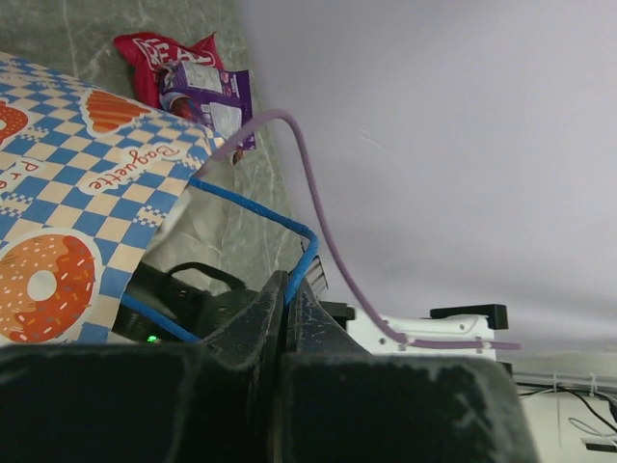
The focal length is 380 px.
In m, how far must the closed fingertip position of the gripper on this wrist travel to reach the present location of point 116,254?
0.096

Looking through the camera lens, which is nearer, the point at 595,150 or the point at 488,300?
the point at 595,150

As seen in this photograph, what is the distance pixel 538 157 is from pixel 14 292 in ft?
2.497

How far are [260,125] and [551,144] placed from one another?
1.829 feet

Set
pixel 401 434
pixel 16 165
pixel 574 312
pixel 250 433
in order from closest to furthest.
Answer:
pixel 401 434
pixel 250 433
pixel 16 165
pixel 574 312

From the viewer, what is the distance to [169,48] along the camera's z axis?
56.0 cm

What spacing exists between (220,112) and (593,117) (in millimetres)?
606

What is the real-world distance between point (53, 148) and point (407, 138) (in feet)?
2.187

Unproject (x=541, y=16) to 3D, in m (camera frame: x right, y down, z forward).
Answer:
(0.372, -0.346, 0.594)

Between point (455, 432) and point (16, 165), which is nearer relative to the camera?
point (455, 432)

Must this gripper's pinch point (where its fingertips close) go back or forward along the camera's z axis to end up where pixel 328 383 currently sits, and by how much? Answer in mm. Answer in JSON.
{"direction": "back", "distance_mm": 116}

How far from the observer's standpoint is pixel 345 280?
0.918 metres

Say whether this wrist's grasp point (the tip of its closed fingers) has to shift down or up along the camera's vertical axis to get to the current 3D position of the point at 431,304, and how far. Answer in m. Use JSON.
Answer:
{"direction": "down", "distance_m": 0.144}

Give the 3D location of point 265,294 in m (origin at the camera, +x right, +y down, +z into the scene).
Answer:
(-0.013, 0.018, 0.115)

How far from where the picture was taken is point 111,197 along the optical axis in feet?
0.616

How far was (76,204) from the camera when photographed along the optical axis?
0.181 meters

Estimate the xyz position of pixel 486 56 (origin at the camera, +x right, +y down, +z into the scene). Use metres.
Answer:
(0.309, -0.307, 0.646)

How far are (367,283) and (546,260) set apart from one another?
0.378m

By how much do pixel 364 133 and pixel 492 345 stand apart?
52.0cm

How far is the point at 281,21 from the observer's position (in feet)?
2.577

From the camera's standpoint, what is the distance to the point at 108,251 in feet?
0.579

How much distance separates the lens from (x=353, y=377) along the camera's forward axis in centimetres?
3.3

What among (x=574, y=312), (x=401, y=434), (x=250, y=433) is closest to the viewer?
(x=401, y=434)

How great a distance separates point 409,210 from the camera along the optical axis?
0.811 meters

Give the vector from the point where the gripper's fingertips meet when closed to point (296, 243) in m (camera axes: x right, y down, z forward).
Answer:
(-0.027, 0.003, 0.731)

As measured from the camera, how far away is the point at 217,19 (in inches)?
28.54
